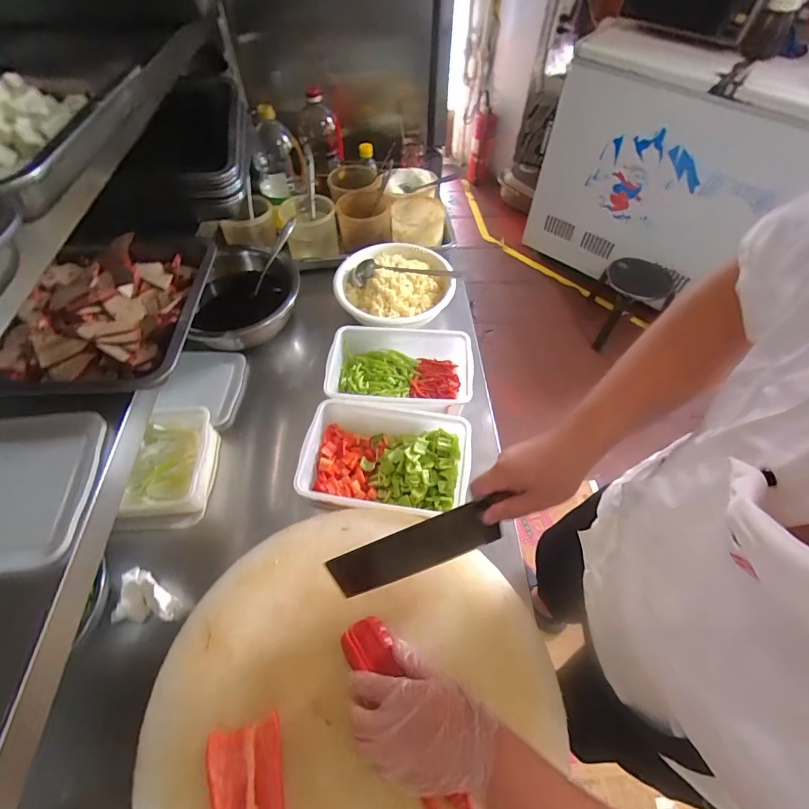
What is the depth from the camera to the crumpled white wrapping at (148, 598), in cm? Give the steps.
Edge pixels: (112, 611), (186, 611)
Actual size parallel to the image plane ≈ 10.5 cm
Size in the image = 186 − 112 = 74 px
Focal length ≈ 400 px
Distance from the camera = focal length × actual size / size in the image = 400 × 10.5 / 74 = 56.8 cm
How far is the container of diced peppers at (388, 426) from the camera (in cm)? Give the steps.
Edge pixels: (301, 446), (470, 471)
Actual size parallel to the image plane ≈ 27.7 cm
Size in the image = √((470 − 301)² + (471 − 446)²) = 171 px
Distance from the camera = focal length × actual size / size in the image = 400 × 27.7 / 171 = 64.8 cm
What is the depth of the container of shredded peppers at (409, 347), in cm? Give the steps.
Edge pixels: (326, 364), (473, 371)
Actual size parallel to the image plane ≈ 28.1 cm
Size in the image = √((473 − 326)² + (371 − 364)²) = 147 px
Distance from the camera = focal length × actual size / size in the image = 400 × 28.1 / 147 = 76.5 cm
